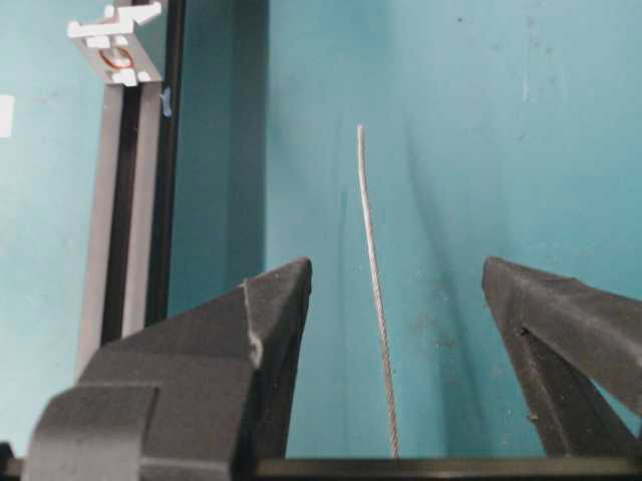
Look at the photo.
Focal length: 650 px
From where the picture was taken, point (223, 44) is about 256 millimeters away.
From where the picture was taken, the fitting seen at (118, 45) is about 191 millimeters away.
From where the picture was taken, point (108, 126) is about 207 millimeters away.
